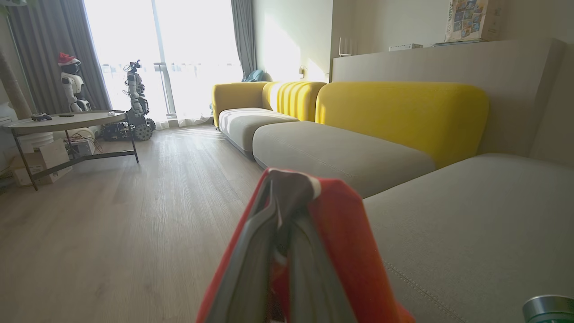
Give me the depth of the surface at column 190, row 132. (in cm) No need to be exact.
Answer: about 315 cm
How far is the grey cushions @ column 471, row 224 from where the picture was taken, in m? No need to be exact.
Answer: about 0.52 m
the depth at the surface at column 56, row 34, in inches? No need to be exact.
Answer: about 97 in
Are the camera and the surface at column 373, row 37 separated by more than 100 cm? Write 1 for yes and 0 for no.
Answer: 1
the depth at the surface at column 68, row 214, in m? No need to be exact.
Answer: about 1.25 m
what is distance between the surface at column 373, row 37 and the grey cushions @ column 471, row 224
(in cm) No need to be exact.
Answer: about 182 cm
